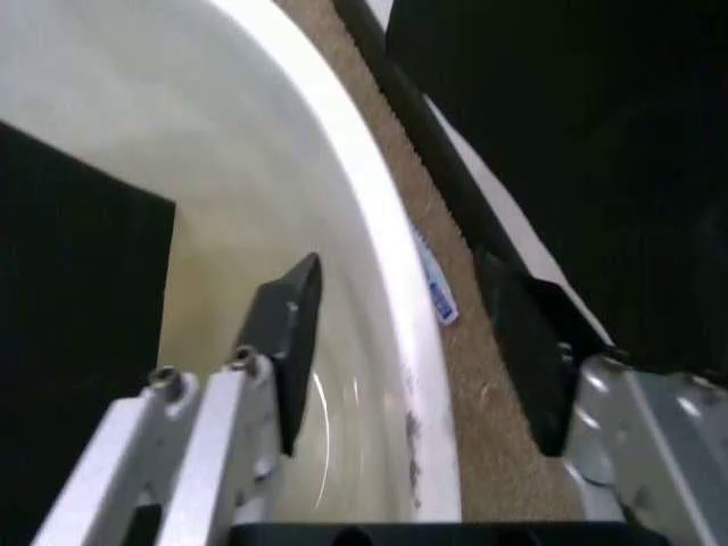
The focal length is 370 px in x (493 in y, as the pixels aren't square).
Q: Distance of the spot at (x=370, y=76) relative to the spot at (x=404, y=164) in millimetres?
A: 89
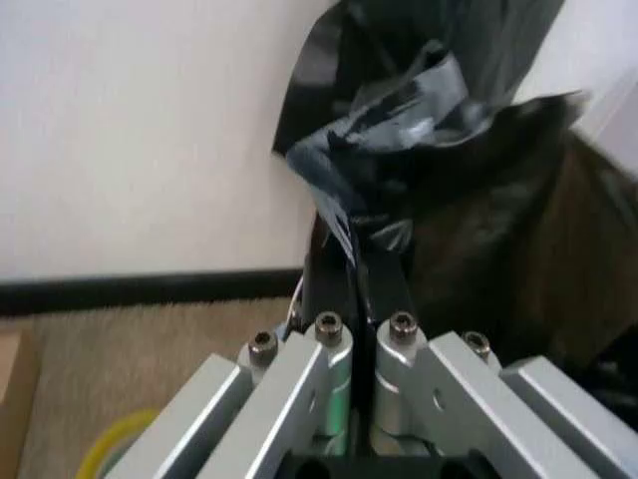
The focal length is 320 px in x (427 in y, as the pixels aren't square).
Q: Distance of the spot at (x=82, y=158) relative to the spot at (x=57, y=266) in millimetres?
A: 121
